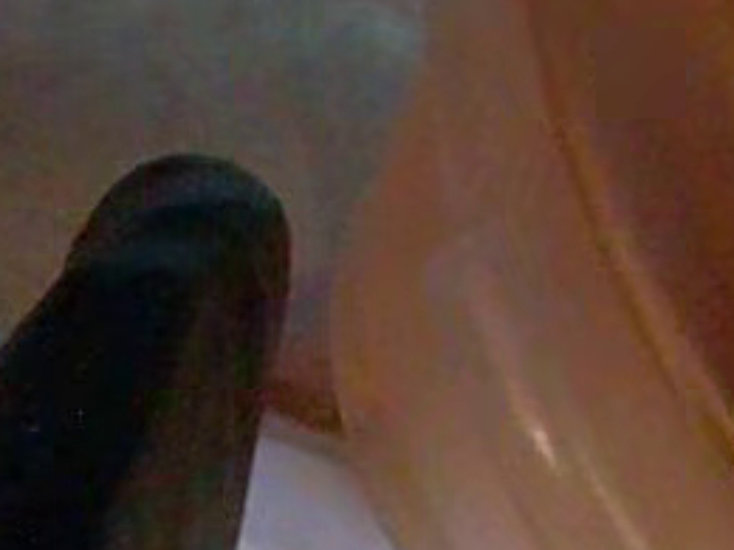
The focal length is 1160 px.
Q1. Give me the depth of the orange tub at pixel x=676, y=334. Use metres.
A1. About 0.098 m

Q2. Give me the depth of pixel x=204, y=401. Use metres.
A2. About 0.081 m

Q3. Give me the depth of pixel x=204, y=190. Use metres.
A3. About 0.098 m

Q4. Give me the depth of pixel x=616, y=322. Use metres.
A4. About 0.101 m

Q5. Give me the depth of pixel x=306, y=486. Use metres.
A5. About 0.139 m

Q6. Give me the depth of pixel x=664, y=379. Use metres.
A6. About 0.099 m

